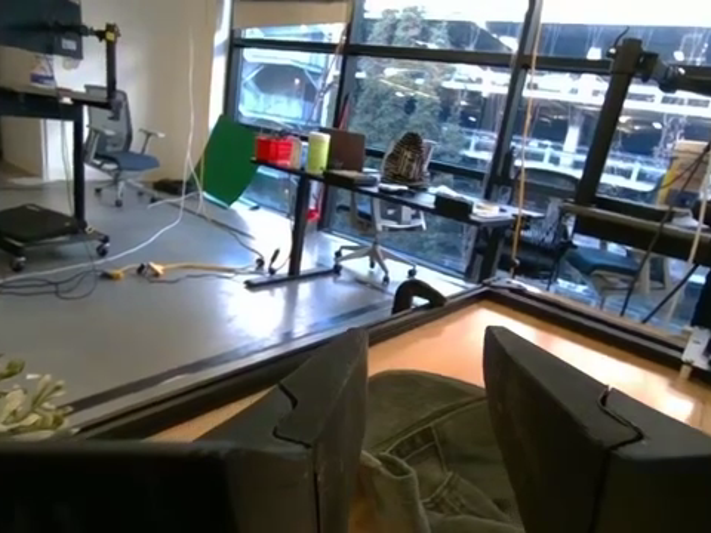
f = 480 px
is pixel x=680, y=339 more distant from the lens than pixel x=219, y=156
No.

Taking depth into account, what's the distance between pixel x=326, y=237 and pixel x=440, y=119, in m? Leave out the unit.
1.34

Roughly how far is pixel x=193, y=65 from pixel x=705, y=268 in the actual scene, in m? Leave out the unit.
4.64

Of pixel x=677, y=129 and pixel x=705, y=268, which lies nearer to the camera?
pixel x=705, y=268

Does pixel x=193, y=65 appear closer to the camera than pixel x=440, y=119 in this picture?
No.

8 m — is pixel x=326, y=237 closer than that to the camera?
Yes.

